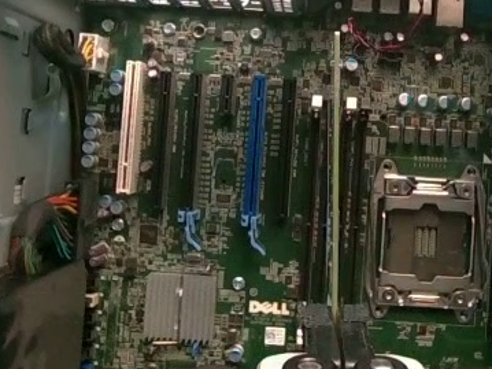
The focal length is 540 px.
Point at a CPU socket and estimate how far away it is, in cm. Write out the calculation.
Position in the image: (424, 261)
Edge pixels: (422, 308), (430, 178)
Size in the image = √((430 − 422)² + (308 − 178)²) = 130 px
True size ≈ 8.5 cm
Depth = focal length × true size / size in the image = 540 × 8.5 / 130 = 35.3 cm
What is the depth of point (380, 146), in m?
0.361
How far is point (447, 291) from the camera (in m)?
0.350
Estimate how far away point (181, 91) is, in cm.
36.4
